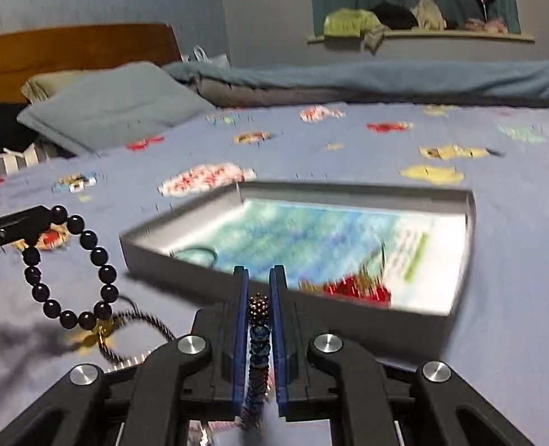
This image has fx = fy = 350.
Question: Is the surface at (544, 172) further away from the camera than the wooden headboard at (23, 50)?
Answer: no

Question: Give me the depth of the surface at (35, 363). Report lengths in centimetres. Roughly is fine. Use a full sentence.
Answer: The surface at (35, 363) appears at a camera distance of 21 centimetres.

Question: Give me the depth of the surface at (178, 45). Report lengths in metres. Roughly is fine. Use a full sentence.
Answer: In this image, the depth of the surface at (178, 45) is roughly 1.92 metres.

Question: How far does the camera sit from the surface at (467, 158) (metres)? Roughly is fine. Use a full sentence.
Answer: The range from the camera to the surface at (467, 158) is 0.50 metres.

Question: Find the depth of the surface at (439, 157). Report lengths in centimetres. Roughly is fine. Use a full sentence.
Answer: The distance between the lens and the surface at (439, 157) is 53 centimetres.

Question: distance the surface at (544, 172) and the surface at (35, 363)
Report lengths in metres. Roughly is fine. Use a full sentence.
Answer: The vector from the surface at (544, 172) to the surface at (35, 363) has a length of 0.63 metres.

